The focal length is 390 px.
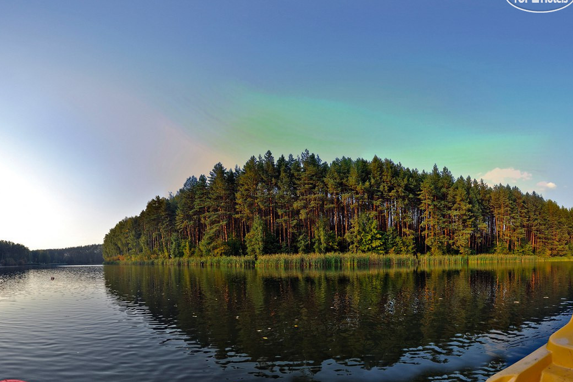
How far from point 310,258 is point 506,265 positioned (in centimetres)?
2809

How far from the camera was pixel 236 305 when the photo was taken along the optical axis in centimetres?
1978

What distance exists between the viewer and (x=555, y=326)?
1445 centimetres

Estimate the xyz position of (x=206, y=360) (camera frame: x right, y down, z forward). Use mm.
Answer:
(-2151, 4604, 10824)

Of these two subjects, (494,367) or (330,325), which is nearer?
(494,367)

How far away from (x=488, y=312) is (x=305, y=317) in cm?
809

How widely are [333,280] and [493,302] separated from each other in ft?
46.5

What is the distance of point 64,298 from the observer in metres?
26.7

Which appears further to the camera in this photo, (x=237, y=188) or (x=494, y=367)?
(x=237, y=188)

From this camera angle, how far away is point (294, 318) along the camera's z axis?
631 inches

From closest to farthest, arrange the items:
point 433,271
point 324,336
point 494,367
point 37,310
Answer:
point 494,367
point 324,336
point 37,310
point 433,271

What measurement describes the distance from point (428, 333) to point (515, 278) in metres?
24.8

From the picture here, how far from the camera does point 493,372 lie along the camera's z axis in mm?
9308

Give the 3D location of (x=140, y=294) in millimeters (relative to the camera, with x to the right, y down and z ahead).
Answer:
(-9886, 7076, 27178)

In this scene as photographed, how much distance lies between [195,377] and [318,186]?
5604cm

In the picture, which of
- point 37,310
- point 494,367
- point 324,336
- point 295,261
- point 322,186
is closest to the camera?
point 494,367

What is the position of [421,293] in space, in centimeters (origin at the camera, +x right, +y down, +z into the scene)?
(789, 597, 2291)

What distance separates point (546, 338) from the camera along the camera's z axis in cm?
1256

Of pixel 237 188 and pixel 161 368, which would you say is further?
pixel 237 188

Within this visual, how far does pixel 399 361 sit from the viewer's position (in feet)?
33.4

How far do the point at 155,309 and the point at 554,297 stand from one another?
21997 mm

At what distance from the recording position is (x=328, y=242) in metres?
61.4

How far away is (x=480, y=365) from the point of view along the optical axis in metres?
9.88
